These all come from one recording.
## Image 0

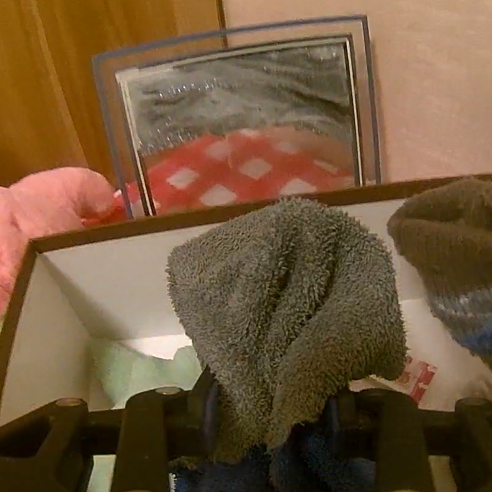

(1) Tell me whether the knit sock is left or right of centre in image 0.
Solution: Right.
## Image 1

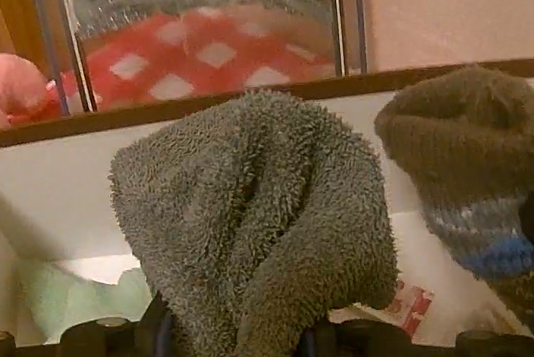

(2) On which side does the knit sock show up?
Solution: Right.
